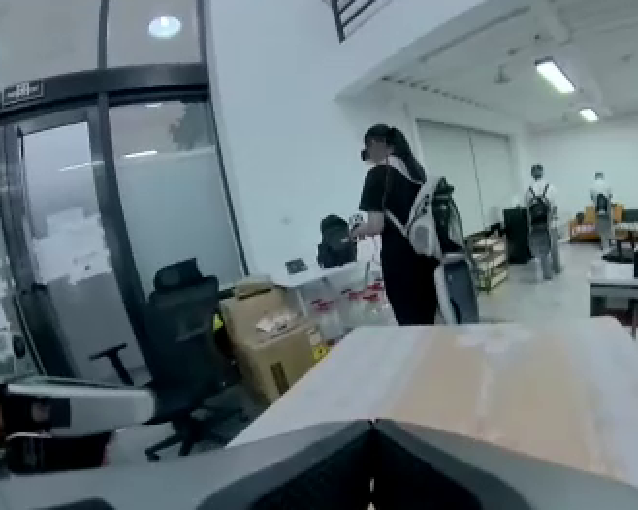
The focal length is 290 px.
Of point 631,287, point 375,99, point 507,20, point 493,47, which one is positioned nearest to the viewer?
point 631,287

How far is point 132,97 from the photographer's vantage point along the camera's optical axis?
2.335 meters

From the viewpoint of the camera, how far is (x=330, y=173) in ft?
10.000

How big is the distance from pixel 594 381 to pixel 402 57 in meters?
2.906

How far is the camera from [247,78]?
2594 millimetres

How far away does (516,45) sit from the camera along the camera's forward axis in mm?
2418

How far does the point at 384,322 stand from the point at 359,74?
2416 millimetres

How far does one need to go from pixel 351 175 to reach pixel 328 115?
2.284 ft

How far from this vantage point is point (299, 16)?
9.279 feet

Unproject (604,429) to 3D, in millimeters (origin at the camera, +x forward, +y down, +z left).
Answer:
(231, 229, -360)

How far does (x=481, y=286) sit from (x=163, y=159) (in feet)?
13.987

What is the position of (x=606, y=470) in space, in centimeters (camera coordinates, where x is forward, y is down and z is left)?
(18.2, 24.6, -31.2)

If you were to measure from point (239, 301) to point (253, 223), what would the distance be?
0.746m

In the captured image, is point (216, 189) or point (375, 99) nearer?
point (216, 189)

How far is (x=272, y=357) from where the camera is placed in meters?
1.828

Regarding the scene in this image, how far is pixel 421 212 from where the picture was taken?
140.1 centimetres

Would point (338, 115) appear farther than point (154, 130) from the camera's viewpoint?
Yes

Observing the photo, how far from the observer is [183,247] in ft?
8.501

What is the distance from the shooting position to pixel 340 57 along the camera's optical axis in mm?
2863

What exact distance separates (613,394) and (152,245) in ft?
9.487

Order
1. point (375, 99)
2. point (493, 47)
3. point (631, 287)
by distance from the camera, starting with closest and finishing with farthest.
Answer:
point (631, 287) < point (493, 47) < point (375, 99)

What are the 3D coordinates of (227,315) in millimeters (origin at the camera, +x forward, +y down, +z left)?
(2214, 446, 698)

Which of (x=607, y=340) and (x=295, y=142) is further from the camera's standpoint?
(x=295, y=142)
